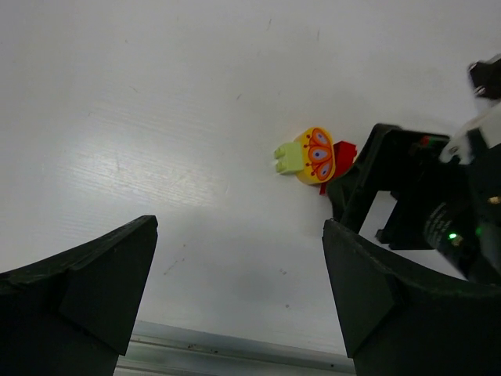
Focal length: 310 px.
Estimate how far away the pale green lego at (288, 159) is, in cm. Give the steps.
True size ≈ 3.5 cm
Endpoints: (286, 142), (290, 173)
Apparent size = √((290 − 286)² + (173 − 142)²) = 31 px
Depth = focal length × true size / apparent size = 310 × 3.5 / 31 = 35.0 cm
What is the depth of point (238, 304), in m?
0.351
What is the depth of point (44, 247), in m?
0.318
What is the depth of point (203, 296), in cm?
34.4
